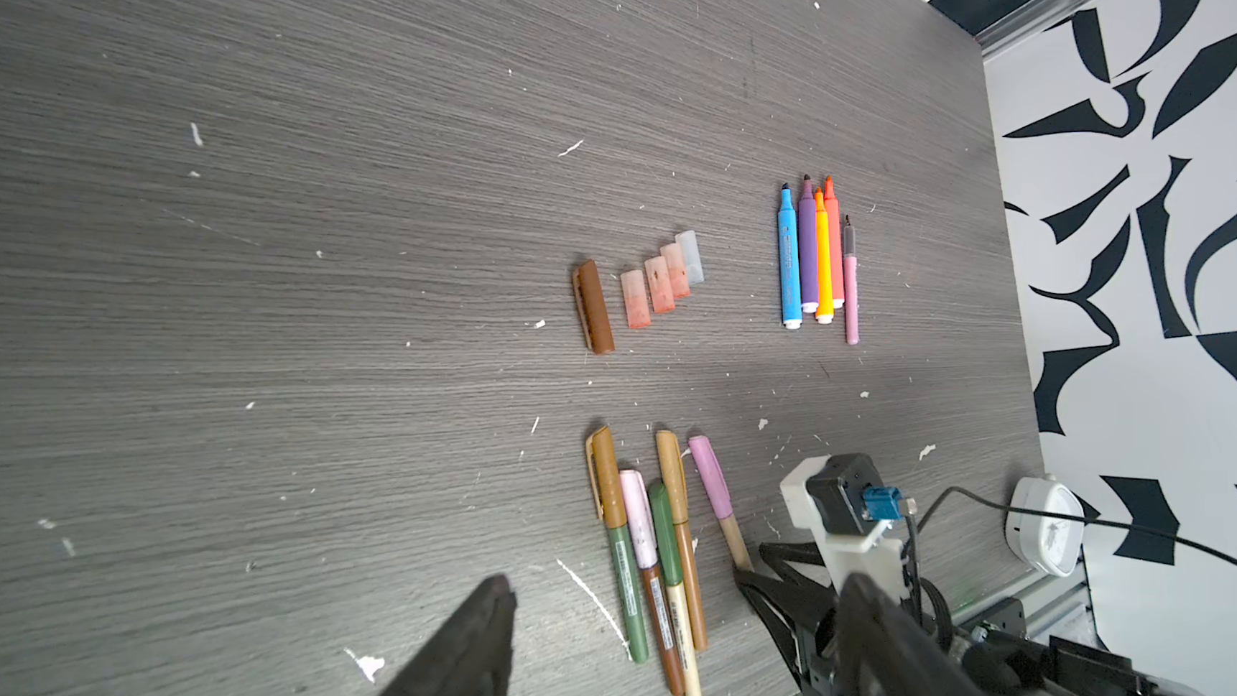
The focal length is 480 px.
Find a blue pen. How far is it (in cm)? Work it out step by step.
Pixel: (791, 294)
Endpoints: (784, 184), (793, 329)
Apparent size = √((793 - 784)² + (329 - 184)²) = 145 px
Real size ≈ 12.3 cm
Depth = focal length · real size / apparent size = 480 · 12.3 / 145 = 40.7 cm
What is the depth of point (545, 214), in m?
0.313
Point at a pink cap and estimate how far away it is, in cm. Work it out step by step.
Pixel: (714, 483)
Endpoints: (697, 436), (726, 517)
Apparent size = √((726 - 697)² + (517 - 436)²) = 86 px
Real size ≈ 5.8 cm
Depth = focal length · real size / apparent size = 480 · 5.8 / 86 = 32.4 cm
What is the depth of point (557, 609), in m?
0.282
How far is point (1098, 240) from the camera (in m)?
0.669
